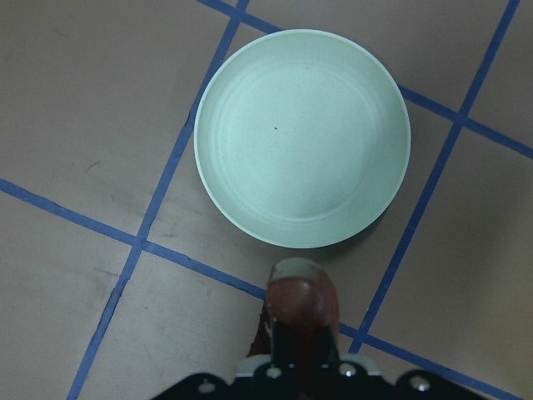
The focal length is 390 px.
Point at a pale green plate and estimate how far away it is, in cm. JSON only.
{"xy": [302, 133], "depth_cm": 37.3}
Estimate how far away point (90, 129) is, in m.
0.368
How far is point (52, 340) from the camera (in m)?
0.378
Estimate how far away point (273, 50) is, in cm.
35.7
